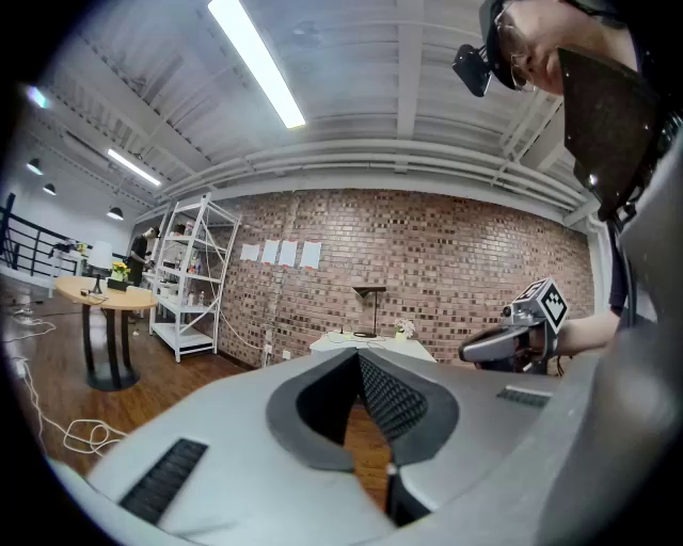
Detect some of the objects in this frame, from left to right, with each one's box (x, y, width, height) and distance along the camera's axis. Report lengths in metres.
- white paper sheet: [240, 244, 20, 17], 1.851 m
- white paper sheet: [261, 240, 19, 24], 1.824 m
- white paper sheet: [279, 240, 19, 28], 1.767 m
- white paper sheet: [300, 241, 21, 28], 1.730 m
- white table: [311, 332, 125, 31], 1.077 m
- white flower: [395, 319, 20, 19], 1.295 m

